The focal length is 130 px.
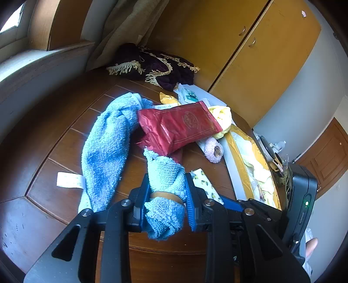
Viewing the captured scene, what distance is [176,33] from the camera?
0.473 metres

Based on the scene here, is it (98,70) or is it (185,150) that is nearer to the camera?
(185,150)

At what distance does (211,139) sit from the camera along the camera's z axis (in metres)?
0.270

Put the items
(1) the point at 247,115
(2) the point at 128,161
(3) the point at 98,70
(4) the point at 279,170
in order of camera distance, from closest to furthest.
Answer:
(2) the point at 128,161 → (3) the point at 98,70 → (1) the point at 247,115 → (4) the point at 279,170

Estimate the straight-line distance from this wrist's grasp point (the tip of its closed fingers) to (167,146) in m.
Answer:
0.069

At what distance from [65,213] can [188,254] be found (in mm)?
159

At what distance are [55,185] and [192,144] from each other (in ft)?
0.852

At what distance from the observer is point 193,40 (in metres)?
0.490

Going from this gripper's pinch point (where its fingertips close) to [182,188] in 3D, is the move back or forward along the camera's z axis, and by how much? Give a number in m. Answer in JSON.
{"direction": "back", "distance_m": 0.030}

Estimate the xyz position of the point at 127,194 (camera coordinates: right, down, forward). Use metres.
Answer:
(-0.050, 0.065, 0.155)

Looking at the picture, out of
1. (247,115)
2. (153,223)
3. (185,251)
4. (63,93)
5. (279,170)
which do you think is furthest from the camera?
(279,170)

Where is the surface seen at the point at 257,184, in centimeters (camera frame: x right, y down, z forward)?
(20.8, 9.7, 24.4)

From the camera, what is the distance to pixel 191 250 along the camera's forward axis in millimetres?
134

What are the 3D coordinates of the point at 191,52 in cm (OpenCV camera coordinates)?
(12.0, -43.5, 53.3)

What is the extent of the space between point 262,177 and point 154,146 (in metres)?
0.288

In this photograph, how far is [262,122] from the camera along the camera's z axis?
1.418 meters

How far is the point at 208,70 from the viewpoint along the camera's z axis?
0.588 metres

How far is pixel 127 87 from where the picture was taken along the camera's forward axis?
1.076 feet

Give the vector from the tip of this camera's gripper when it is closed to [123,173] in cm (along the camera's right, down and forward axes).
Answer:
(-5.9, 0.8, 4.0)

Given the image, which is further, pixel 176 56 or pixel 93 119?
pixel 176 56

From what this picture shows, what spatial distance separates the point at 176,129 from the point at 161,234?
159mm

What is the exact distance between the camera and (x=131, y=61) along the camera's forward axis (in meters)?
0.327

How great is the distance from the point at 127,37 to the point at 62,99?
0.908 feet

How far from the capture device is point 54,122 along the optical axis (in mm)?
161

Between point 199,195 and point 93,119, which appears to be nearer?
point 199,195

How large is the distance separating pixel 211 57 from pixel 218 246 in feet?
2.320

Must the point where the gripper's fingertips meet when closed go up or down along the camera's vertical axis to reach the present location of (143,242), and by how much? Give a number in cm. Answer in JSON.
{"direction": "down", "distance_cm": 8.0}
